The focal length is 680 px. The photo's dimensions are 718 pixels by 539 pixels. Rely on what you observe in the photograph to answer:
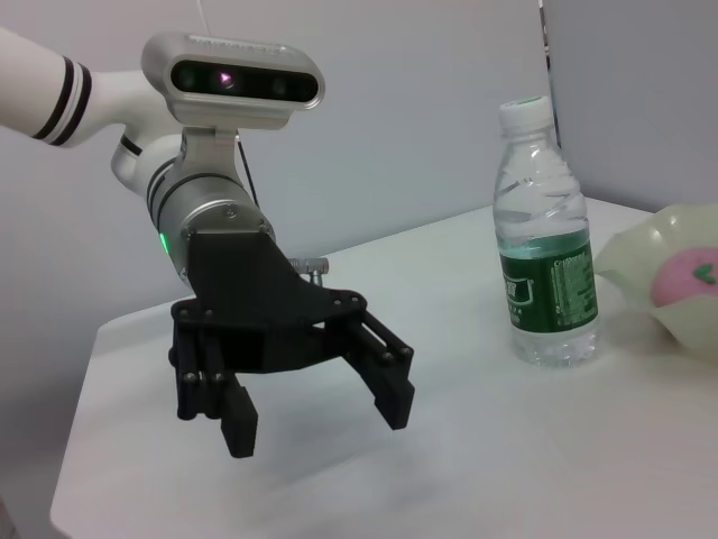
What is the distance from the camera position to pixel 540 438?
0.392 m

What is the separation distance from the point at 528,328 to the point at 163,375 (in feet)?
1.072

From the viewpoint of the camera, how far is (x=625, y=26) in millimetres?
697

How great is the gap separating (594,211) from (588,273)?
1.149 feet

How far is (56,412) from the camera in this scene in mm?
815

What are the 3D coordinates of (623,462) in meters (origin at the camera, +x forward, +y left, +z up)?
(0.357, -0.133, -0.099)

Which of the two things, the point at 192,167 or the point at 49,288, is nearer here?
the point at 192,167

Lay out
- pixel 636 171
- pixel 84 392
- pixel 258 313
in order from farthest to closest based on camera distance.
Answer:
pixel 636 171
pixel 84 392
pixel 258 313

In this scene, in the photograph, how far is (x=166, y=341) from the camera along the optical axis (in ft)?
2.234

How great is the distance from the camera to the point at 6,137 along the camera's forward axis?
2.365 feet

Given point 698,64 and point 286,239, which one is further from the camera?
point 286,239

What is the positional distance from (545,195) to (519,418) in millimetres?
139

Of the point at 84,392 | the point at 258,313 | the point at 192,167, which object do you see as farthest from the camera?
the point at 84,392

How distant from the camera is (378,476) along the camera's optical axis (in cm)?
39.1

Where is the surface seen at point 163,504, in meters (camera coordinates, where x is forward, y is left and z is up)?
(0.415, 0.123, -0.141)

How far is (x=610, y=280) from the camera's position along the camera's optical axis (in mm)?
461

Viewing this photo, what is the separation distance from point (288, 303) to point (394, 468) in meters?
0.148

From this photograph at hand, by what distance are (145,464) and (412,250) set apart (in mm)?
409

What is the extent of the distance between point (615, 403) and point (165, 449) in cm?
30.0

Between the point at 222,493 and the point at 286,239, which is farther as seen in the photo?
the point at 286,239

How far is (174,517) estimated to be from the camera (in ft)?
1.312

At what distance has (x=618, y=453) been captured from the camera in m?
0.365

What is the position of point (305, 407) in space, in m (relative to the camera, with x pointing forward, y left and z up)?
(0.490, 0.044, -0.098)
